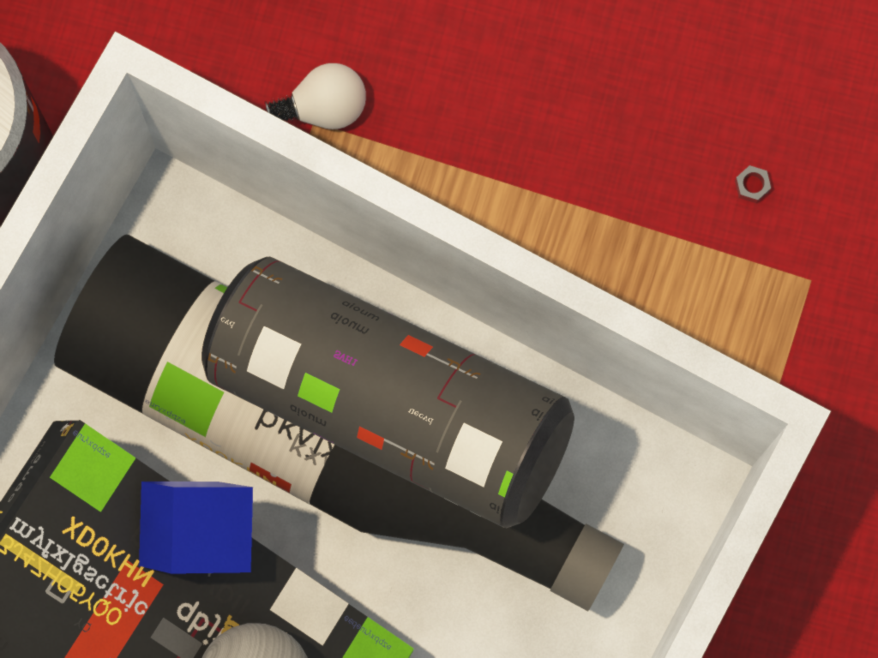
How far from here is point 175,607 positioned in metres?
1.079

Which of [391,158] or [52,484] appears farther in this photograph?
[391,158]

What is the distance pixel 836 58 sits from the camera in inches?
47.13

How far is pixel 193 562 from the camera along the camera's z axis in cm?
104.7

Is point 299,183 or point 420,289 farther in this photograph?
point 420,289

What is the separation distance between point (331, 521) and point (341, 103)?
16.9 centimetres

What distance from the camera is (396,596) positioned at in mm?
1153

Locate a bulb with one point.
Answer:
(323, 98)

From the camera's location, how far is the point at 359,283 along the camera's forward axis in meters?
1.176

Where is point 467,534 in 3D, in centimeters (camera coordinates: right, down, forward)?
(1.1, 8.0, 111.6)

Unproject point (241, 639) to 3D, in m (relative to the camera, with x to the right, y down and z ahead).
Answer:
(-0.072, 0.114, 1.054)

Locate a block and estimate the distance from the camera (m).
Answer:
(195, 527), 1.047 m

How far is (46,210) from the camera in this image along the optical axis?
1.061m

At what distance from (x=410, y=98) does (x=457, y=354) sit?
0.572 feet

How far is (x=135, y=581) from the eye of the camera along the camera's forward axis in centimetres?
107.4

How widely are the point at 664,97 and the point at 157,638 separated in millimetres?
314

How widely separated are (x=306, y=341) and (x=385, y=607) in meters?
0.148

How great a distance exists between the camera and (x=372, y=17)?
1.199 m
